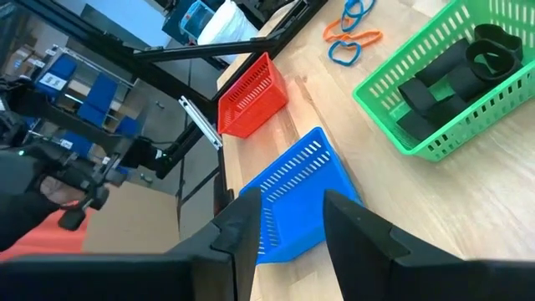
Query: In this photo, with respect to the green basket seen at (465, 13), does the blue basket seen at (307, 171) appear left or right?
a: right
b: left
Result: b
Query: Which way, up or down in the image, would the blue basket seen at (307, 171) have to slide to end up at the green basket seen at (465, 13)?
a: down
b: up
Result: b
Query: Suppose the gripper extends 50 cm forward. Do the fingertips end up short of the point level with the blue basket seen at (307, 171)?
a: Yes
b: No
Result: b
